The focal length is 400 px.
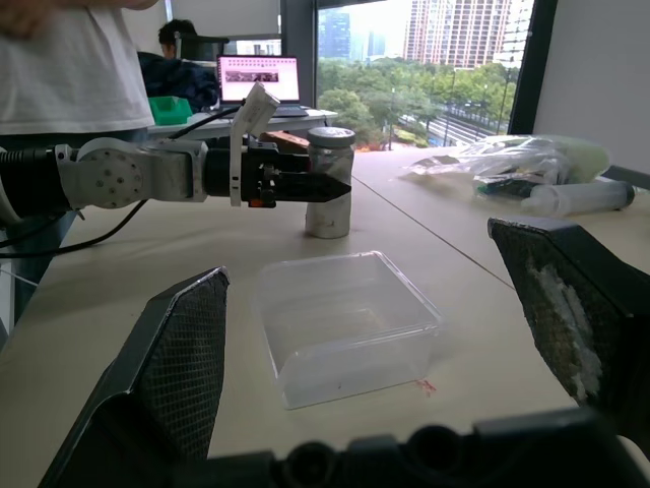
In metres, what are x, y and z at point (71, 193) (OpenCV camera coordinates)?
(-0.222, -0.046, 0.351)

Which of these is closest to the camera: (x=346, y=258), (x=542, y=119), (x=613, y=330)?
(x=613, y=330)

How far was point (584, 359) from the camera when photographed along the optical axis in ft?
0.223

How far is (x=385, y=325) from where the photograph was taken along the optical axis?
31.1cm

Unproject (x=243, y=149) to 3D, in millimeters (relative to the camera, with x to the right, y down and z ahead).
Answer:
(-71, -88, 367)

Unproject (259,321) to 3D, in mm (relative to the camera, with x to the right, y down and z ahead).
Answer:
(-47, 60, 312)

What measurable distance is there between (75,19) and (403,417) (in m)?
1.027

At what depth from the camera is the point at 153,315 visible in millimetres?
74

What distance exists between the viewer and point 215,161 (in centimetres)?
37.2

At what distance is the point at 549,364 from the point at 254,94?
329 mm

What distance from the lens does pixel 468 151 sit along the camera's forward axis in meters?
0.641

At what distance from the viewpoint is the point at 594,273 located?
66mm

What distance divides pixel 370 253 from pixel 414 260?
0.077m

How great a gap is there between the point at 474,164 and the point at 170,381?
61.2 centimetres

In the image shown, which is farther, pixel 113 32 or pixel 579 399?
pixel 113 32

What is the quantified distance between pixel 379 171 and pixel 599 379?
0.671m

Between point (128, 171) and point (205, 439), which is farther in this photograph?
point (128, 171)

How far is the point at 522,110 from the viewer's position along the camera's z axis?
2.901ft

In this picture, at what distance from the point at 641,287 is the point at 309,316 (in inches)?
10.49

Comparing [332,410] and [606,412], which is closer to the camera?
[606,412]

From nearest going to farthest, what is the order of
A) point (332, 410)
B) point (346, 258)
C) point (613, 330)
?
point (613, 330) < point (332, 410) < point (346, 258)

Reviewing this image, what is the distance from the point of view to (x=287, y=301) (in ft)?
1.062

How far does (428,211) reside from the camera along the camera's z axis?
53.8 centimetres
